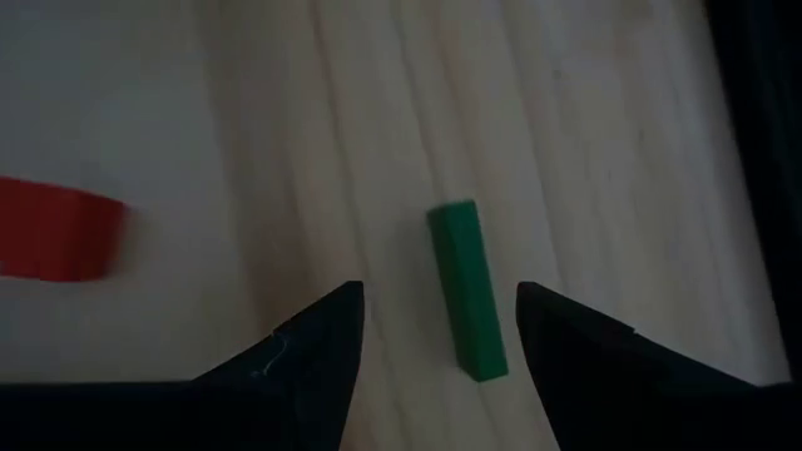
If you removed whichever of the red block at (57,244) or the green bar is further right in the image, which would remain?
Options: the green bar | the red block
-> the red block
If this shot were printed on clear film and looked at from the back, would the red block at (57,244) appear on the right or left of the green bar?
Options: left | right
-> right
